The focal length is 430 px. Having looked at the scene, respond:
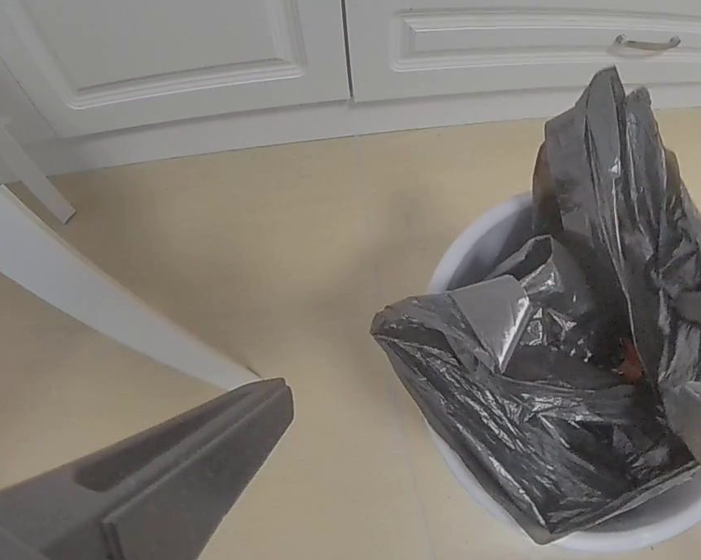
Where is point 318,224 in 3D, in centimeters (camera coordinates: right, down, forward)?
(-4.2, -6.9, 54.5)

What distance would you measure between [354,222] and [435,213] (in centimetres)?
10.4

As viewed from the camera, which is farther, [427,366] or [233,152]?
[233,152]

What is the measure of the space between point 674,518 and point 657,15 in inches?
21.56

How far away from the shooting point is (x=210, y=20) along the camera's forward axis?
15.29 inches

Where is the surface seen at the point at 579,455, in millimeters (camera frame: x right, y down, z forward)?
(103, 90, 184)

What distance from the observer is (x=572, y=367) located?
0.200 m

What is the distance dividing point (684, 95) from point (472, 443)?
698mm

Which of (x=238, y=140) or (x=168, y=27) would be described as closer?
(x=168, y=27)

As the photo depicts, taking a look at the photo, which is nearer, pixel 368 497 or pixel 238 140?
pixel 368 497

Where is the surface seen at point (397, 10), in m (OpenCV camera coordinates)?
(0.036, -0.276, 0.385)

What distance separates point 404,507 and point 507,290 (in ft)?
1.062

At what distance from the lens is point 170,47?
0.416m

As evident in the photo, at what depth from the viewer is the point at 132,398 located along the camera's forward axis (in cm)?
49.0

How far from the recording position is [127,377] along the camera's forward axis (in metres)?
0.500

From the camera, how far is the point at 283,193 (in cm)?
56.8

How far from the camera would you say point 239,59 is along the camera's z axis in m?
0.439

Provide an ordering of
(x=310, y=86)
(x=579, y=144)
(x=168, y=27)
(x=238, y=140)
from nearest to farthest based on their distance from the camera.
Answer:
(x=579, y=144)
(x=168, y=27)
(x=310, y=86)
(x=238, y=140)

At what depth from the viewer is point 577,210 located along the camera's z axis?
18.8cm

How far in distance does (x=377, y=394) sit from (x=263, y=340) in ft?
0.457

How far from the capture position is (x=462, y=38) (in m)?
0.419

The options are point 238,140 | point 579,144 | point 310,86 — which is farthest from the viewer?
point 238,140

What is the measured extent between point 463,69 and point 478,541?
528 millimetres
